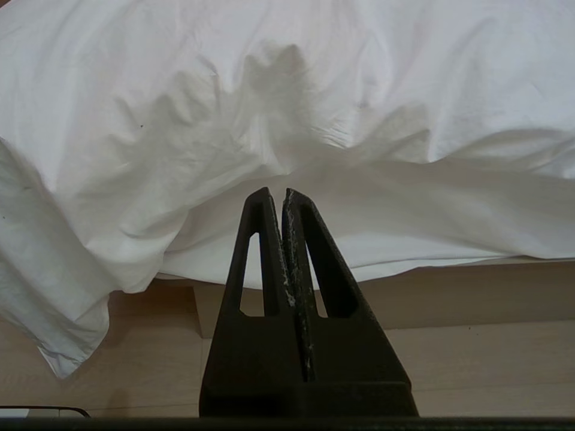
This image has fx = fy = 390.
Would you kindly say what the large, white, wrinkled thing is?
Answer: It is a piece of bedding, such as a duvet or sheet.
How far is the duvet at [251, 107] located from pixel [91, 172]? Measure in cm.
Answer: About 14.9 cm, straight-line.
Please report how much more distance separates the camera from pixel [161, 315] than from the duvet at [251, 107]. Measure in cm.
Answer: About 46.4 cm further away.
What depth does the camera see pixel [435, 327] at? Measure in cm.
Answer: Looks like 87.5 cm.
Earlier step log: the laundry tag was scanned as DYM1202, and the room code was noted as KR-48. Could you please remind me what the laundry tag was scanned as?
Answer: The laundry tag was scanned as DYM1202.
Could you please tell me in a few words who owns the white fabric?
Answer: Sorry, the photo can't show that.
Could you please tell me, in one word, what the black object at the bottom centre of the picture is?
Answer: Gripper
